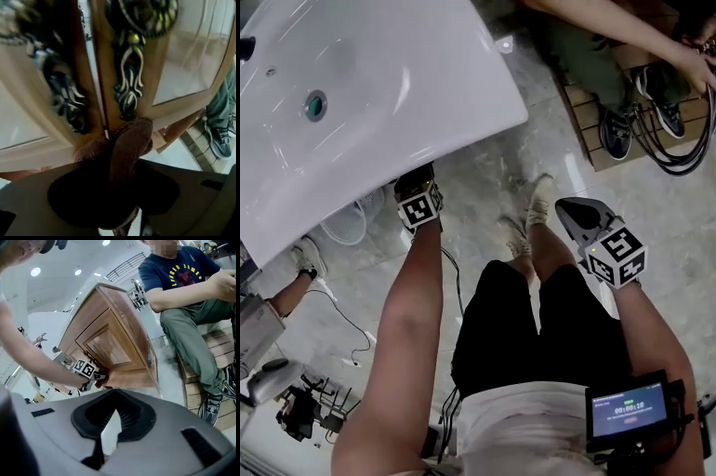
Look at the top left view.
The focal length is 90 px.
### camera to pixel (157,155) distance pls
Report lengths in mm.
463 mm.

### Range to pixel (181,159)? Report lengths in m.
0.460 m.

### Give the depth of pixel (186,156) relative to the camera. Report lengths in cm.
46.7 cm.

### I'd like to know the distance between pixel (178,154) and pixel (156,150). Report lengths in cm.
16.0 cm.

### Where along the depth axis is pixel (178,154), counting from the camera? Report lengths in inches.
18.8 in.

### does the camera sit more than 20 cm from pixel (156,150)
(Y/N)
Y.

